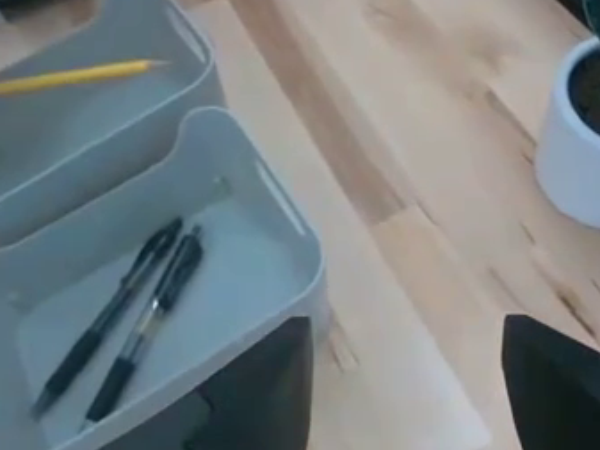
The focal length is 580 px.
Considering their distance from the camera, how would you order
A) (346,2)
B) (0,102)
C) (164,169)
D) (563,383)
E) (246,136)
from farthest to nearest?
(346,2)
(0,102)
(164,169)
(246,136)
(563,383)

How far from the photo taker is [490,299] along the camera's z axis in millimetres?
337

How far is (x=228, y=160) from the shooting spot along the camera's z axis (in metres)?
0.367

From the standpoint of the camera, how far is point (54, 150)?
0.455 m

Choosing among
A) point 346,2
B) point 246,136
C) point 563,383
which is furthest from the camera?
point 346,2

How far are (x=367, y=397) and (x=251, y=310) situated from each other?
3.47 inches

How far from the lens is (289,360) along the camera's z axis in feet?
0.278

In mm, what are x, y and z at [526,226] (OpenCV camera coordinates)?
(144, 1, 357)

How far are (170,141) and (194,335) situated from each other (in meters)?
0.119

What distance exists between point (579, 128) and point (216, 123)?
20.2 cm

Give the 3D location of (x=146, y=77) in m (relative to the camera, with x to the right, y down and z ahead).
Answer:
(-0.118, -0.115, 0.465)

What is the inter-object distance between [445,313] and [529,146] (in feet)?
0.448

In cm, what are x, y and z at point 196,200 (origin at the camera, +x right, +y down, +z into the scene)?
(-6.6, -1.6, 38.5)

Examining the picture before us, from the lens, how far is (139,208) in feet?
1.214

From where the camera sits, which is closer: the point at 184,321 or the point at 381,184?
the point at 184,321

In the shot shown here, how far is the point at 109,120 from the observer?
18.20 inches

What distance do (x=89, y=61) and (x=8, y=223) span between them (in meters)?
0.156

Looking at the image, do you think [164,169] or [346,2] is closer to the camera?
[164,169]

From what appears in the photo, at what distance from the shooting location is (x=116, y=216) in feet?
1.204

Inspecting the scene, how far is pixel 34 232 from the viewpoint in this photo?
351mm

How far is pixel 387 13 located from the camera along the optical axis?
475mm

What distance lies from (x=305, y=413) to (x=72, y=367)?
29.7cm

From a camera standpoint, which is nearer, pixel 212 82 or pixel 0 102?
pixel 212 82
